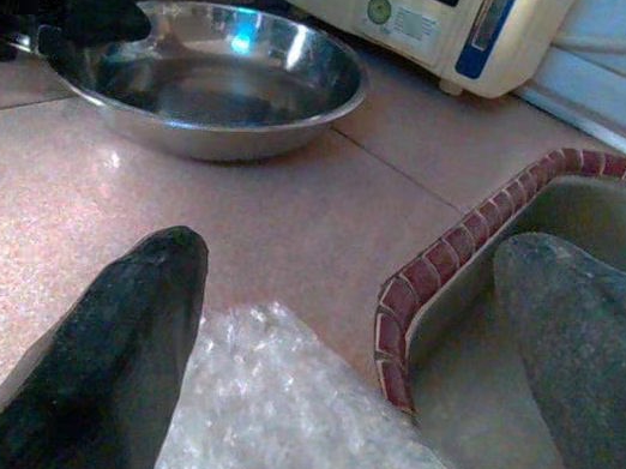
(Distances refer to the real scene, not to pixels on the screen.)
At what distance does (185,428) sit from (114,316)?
2.21 inches

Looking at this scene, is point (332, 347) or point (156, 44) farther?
point (156, 44)

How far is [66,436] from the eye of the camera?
54mm

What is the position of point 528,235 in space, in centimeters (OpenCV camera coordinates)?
(4.2, 0.0, 9.4)

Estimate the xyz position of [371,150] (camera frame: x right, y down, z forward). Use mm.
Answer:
(34, -49, 279)

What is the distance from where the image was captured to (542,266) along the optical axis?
3.37 inches

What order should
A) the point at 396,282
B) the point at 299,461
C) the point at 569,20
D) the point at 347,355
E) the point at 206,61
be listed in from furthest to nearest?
the point at 569,20
the point at 206,61
the point at 396,282
the point at 347,355
the point at 299,461

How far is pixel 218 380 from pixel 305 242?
3.81 inches

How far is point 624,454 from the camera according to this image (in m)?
0.064

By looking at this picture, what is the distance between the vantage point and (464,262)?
235 mm

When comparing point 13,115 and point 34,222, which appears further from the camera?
point 13,115

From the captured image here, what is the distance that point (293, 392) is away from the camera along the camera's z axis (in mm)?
122

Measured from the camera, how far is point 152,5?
0.289 meters

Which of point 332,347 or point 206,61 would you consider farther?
point 206,61

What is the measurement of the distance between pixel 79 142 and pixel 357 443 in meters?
0.190

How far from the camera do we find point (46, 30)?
0.755 feet

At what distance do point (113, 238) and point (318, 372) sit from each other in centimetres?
10.5

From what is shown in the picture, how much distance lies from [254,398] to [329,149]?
177 millimetres

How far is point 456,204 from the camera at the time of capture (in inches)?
10.18

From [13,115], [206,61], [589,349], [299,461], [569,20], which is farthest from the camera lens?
[569,20]

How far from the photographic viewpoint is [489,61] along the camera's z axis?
0.312m

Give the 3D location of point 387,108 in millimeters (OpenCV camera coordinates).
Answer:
(51, -86, 321)

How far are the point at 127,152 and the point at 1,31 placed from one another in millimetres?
96
